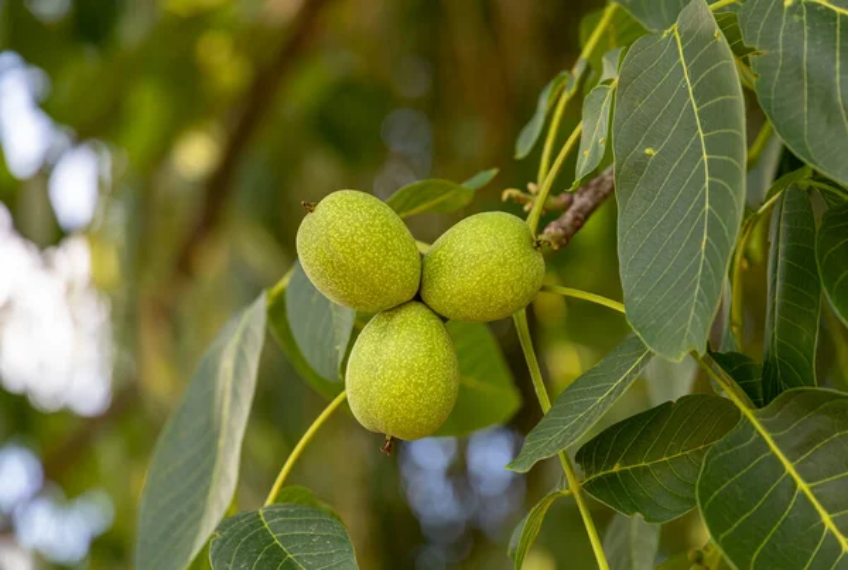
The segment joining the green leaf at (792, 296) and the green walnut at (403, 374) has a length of 14.9 centimeters.
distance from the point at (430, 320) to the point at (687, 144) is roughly 11.9 centimeters
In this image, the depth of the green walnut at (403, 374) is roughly 55.2 centimeters.
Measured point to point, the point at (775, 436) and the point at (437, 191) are 22.9 centimeters apart.
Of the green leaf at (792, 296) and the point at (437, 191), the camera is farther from the point at (437, 191).
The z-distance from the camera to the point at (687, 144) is 52.4 centimeters.
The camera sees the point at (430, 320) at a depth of 57.0 centimeters.
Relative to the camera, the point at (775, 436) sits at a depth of 52.1 centimeters.
